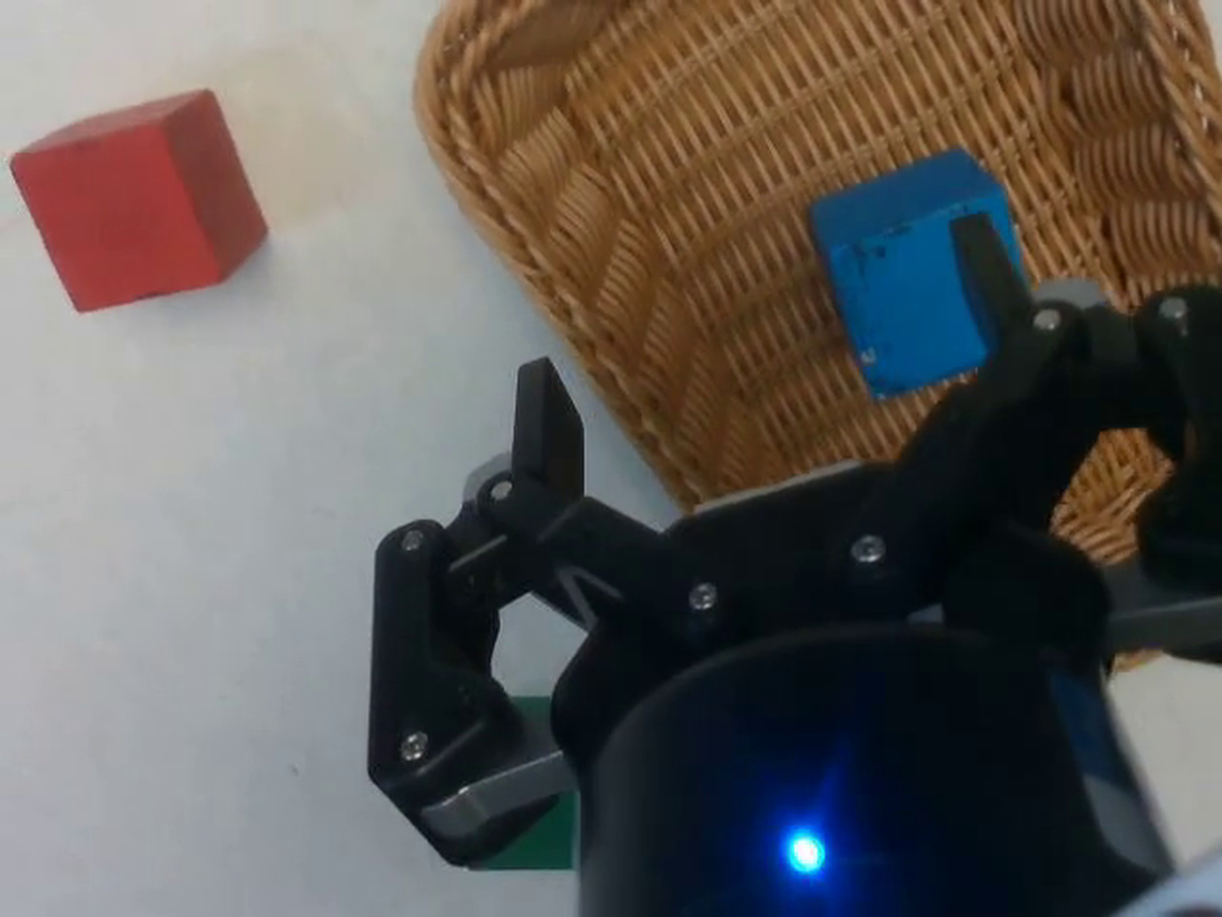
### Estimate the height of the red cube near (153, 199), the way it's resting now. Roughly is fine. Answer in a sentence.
As it sits, the red cube near (153, 199) is 2 inches tall.

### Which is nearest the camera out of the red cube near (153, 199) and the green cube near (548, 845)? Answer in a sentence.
Out of the red cube near (153, 199) and the green cube near (548, 845), closest to the camera is the red cube.

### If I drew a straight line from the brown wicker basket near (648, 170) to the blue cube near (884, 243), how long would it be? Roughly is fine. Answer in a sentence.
A string stretched from the brown wicker basket near (648, 170) to the blue cube near (884, 243) would measure 3 inches.

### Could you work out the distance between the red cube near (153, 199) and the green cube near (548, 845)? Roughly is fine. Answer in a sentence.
The segment joining the red cube near (153, 199) and the green cube near (548, 845) has a length of 11 inches.

